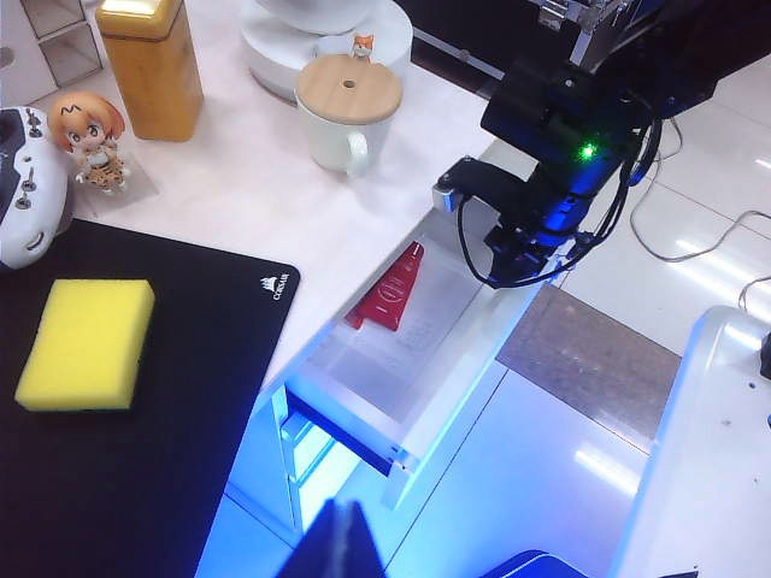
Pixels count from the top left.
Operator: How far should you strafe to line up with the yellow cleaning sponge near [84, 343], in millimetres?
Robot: The lateral move that lines the hand up with the yellow cleaning sponge near [84, 343] is 217 mm left.
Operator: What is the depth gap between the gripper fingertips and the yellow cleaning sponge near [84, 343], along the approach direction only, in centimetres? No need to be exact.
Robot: Looking down the gripper's axis, the fingertips are behind the yellow cleaning sponge near [84, 343] by 26 cm.
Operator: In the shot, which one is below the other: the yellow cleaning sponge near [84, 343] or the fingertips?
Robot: The fingertips appear below the yellow cleaning sponge near [84, 343] in the shot.
